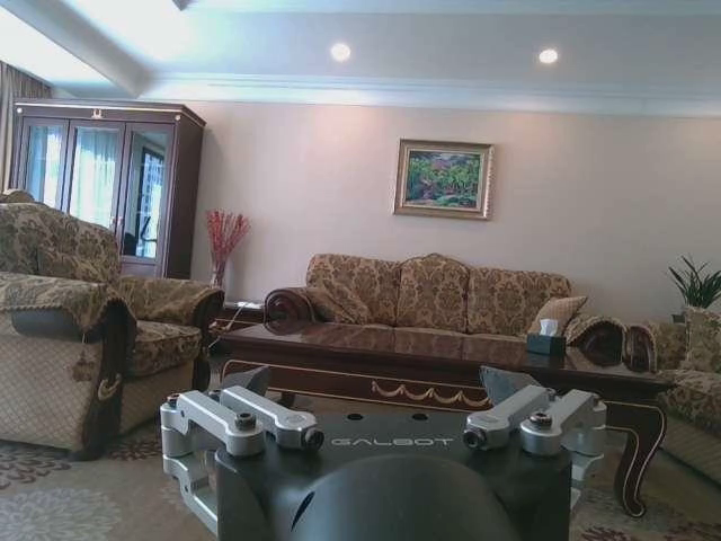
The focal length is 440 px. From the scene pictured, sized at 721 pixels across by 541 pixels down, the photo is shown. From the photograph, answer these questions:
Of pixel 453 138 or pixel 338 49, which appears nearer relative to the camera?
pixel 338 49

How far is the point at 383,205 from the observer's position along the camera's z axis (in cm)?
380.0

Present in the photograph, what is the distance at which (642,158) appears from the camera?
3.545m

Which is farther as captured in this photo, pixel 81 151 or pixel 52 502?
pixel 81 151

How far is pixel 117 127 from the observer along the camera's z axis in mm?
3656

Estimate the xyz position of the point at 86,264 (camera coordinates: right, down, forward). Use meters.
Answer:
(-1.377, -0.048, 2.243)

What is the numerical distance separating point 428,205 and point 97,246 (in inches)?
97.47

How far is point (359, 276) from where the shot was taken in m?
3.498

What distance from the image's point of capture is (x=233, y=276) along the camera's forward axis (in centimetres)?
394.2

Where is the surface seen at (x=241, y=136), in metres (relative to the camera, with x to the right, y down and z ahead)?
(-1.023, -1.234, 3.971)

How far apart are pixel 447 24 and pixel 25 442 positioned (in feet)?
10.886

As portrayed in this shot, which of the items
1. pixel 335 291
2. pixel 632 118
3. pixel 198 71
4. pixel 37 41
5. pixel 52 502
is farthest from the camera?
pixel 198 71

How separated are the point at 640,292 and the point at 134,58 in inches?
184.14

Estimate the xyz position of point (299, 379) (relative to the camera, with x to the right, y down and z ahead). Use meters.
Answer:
(-0.220, 0.416, 1.737)

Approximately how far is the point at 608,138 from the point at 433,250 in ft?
5.571

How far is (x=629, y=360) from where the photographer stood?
259.1 centimetres

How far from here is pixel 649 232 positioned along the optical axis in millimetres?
3505

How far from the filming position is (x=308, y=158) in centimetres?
389.0

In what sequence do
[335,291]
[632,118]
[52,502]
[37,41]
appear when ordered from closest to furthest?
[52,502] < [335,291] < [37,41] < [632,118]

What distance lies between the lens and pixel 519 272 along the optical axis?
3387mm

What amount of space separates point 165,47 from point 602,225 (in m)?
3.868

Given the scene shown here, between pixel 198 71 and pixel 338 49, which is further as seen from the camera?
pixel 198 71

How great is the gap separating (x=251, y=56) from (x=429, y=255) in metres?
2.205
